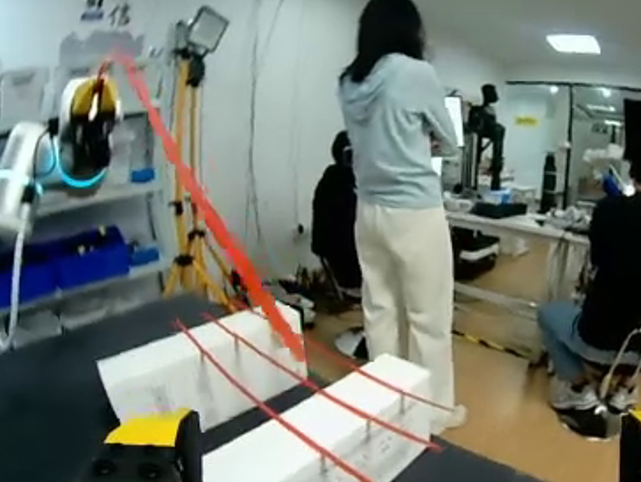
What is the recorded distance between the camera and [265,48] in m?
2.614

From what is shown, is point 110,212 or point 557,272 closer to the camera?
point 557,272

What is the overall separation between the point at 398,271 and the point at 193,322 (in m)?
0.683

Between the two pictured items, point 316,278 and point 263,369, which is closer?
point 263,369

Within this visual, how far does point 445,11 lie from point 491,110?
134.2 centimetres

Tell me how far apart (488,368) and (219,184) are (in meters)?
2.096

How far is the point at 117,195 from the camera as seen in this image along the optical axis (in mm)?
1660

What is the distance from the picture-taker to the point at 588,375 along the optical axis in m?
1.154

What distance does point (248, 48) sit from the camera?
2514 millimetres

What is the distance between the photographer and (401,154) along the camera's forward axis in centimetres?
103.5

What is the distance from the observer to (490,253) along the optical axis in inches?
125.22

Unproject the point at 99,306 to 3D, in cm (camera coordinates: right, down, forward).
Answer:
(-142.0, 37.5, 202.6)

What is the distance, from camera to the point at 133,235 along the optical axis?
220.6 cm

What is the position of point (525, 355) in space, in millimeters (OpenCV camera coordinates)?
(1107, 643, 1759)

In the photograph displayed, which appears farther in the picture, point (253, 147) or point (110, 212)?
point (253, 147)

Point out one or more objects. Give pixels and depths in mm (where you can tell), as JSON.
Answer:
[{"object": "blocks", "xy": [304, 479], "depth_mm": 240}, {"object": "tape", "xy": [209, 225]}]

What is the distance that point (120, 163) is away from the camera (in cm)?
164.4

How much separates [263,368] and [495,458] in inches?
45.77
